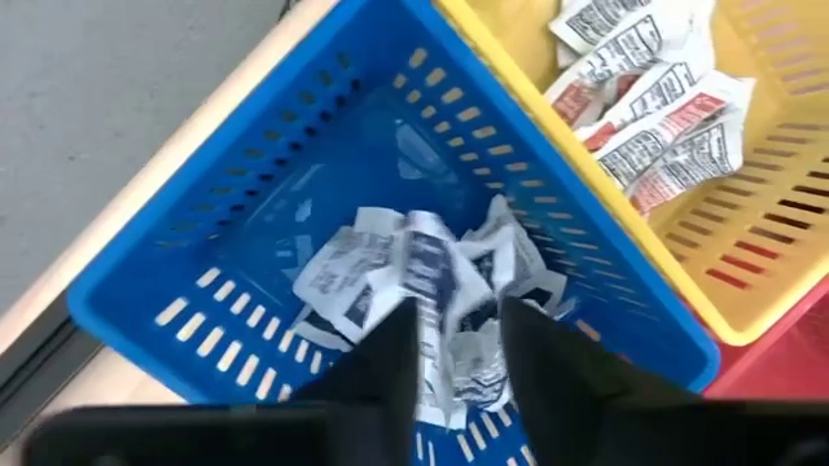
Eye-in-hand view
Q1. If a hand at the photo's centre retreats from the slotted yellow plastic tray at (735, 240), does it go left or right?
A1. left

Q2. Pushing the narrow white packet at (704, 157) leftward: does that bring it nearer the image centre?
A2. yes

